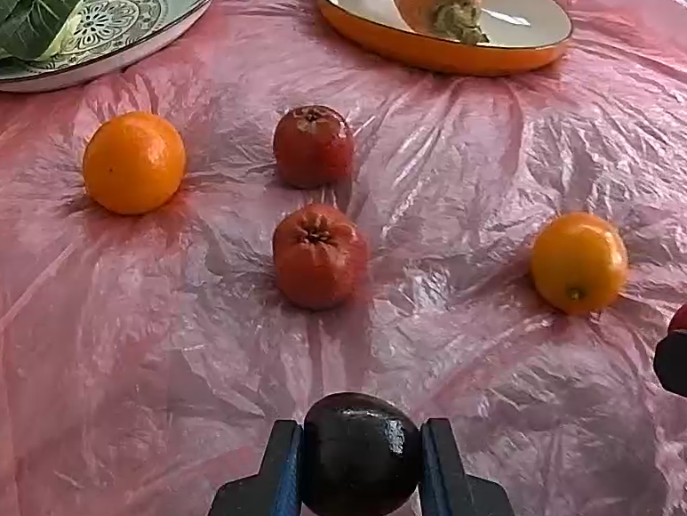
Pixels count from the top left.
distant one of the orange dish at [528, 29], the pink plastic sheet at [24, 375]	the orange dish
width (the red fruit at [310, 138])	3.1 cm
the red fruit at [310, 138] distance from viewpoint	19.8 cm
